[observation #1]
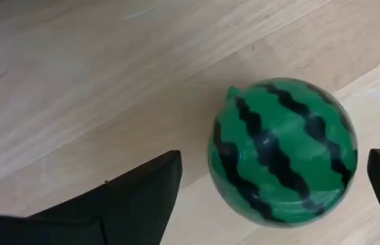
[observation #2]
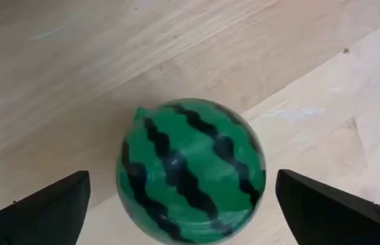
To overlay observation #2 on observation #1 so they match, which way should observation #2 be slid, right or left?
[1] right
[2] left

[1]

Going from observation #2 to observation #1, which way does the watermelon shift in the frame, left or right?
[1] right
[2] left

[1]

